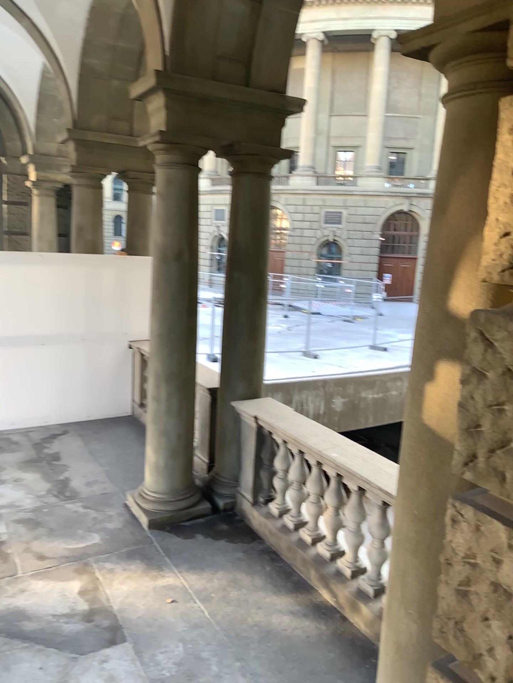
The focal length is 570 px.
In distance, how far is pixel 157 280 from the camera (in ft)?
14.8

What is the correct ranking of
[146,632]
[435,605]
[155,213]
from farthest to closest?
[155,213], [146,632], [435,605]

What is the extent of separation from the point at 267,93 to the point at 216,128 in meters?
0.52

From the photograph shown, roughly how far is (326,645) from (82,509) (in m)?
2.39

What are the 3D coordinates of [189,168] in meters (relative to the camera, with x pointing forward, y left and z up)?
(4.42, 0.51, 1.29)

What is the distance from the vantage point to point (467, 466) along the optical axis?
149 centimetres

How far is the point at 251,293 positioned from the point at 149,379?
3.67ft

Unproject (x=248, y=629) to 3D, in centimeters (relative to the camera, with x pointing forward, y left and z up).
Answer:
(350, 4, -182)

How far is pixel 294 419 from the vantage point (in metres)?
4.41

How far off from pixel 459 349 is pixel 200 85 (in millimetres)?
3220

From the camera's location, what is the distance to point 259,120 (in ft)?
15.0

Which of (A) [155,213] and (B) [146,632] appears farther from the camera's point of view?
(A) [155,213]

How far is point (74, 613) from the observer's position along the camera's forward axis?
11.6ft

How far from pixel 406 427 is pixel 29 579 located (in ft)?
9.90

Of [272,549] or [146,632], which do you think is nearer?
[146,632]

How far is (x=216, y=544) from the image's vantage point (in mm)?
4422

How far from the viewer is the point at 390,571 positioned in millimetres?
2271

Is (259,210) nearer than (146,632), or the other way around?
(146,632)

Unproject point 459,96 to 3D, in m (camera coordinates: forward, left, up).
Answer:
(1.92, -0.69, 0.80)

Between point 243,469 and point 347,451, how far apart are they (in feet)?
4.44

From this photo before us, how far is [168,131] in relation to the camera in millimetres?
4281

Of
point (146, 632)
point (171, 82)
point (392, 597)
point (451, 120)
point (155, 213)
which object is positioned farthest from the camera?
point (155, 213)

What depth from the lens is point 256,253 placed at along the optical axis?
4824 mm
